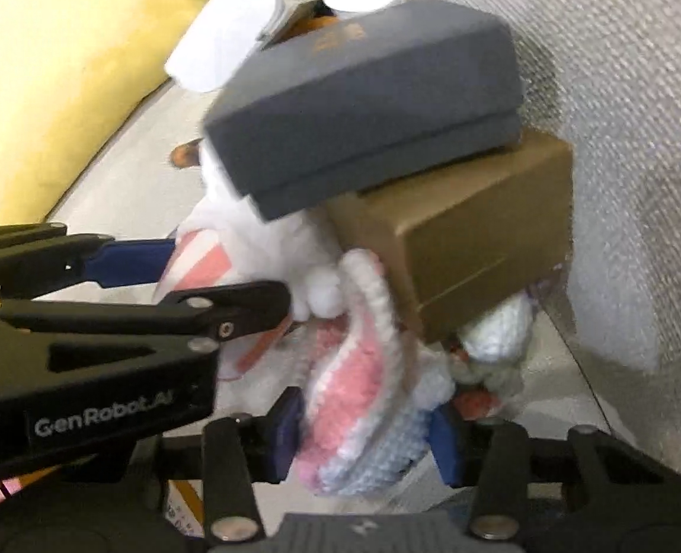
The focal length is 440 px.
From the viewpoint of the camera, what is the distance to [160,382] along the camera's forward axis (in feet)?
0.278

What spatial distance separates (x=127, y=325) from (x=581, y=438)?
4.26 inches

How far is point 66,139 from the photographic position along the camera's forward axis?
0.357 meters

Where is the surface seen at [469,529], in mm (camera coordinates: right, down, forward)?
(18, 37, 55)

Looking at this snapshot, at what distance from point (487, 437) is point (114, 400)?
8.1 cm

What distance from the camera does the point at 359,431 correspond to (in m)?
0.111

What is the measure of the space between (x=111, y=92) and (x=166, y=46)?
68 mm

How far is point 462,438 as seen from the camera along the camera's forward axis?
0.094 m

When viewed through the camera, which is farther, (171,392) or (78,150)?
(78,150)

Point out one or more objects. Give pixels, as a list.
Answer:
- brown box [469, 228]
- grey box [374, 98]

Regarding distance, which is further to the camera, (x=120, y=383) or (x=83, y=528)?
(x=120, y=383)

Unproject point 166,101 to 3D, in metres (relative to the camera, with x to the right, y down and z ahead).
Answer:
(-0.147, -0.147, 0.330)

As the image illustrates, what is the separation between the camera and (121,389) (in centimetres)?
7.7

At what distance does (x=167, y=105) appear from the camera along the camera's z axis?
0.328 metres

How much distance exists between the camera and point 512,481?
0.066 m

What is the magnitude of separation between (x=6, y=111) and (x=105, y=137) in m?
0.123

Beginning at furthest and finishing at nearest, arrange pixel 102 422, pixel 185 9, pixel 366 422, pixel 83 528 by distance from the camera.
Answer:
pixel 185 9, pixel 366 422, pixel 102 422, pixel 83 528

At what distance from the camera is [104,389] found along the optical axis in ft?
0.244
